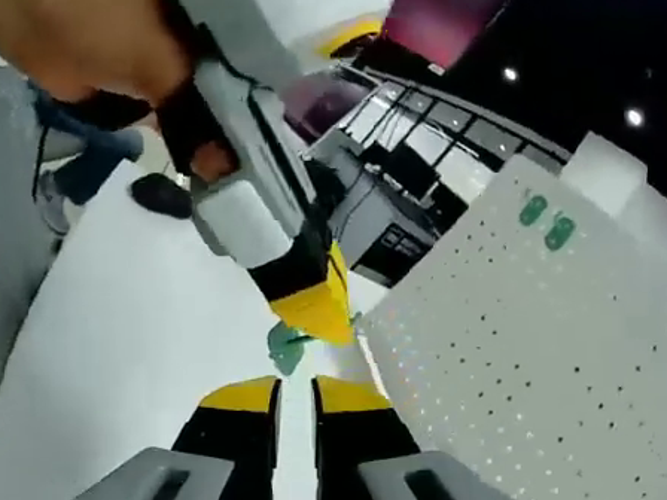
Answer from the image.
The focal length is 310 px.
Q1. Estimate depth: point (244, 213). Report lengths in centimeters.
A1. Somewhere near 9.1 centimeters.

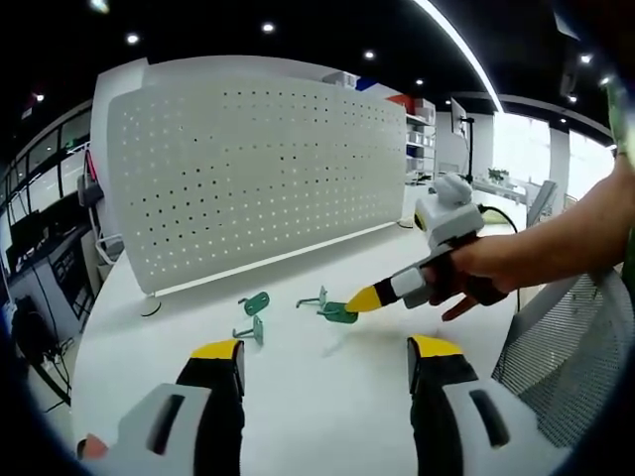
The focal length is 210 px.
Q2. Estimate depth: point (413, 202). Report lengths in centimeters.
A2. Somewhere near 89.6 centimeters.

